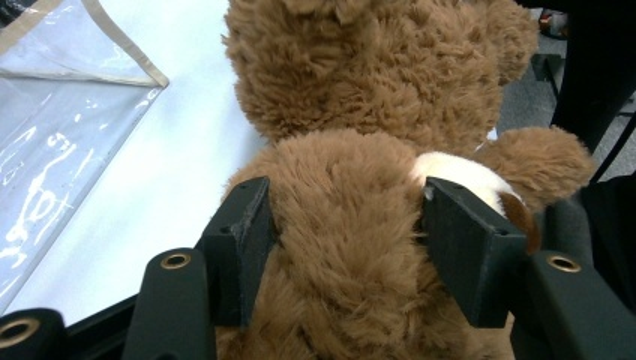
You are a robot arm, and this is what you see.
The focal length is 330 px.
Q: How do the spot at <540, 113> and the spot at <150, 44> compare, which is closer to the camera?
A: spot at <150, 44>
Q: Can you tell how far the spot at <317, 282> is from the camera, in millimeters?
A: 81
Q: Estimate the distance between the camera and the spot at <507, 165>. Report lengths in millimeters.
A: 164
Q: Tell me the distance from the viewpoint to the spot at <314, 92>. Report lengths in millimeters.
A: 161
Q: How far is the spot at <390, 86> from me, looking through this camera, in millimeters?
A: 155
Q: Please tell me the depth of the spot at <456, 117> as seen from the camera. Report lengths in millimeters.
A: 158
